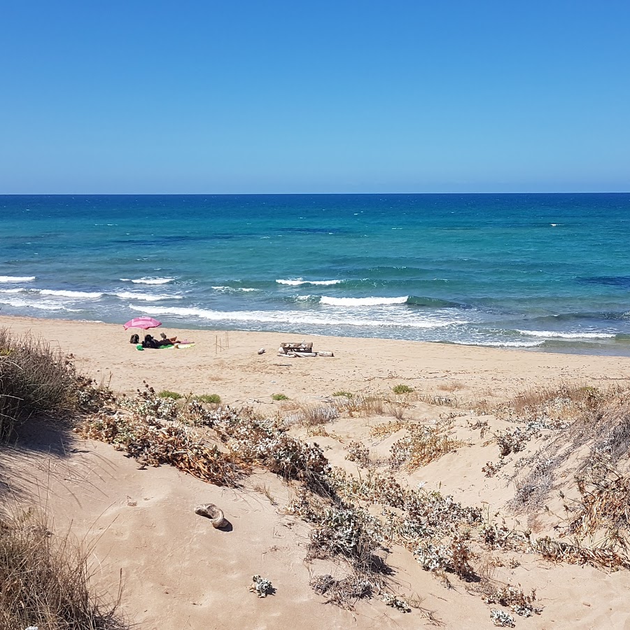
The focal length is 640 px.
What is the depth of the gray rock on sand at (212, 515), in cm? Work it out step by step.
Edge pixels: (198, 505), (230, 529)
Real size ≈ 28.9 cm
Size in the image = √((230 − 198)² + (529 − 505)²) = 40 px
Depth = focal length × real size ÷ size in the image = 640 × 28.9 ÷ 40 = 462.4 cm
